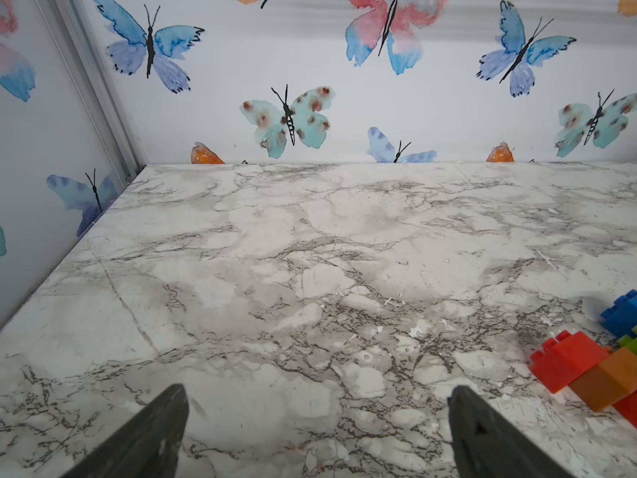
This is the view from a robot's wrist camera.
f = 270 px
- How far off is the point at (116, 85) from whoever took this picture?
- 402 mm.
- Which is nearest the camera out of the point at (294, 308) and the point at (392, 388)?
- The point at (392, 388).
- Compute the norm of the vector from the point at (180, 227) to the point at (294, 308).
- 184 mm.
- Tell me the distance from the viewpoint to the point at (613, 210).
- 383 mm.
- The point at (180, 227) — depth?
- 328 mm.
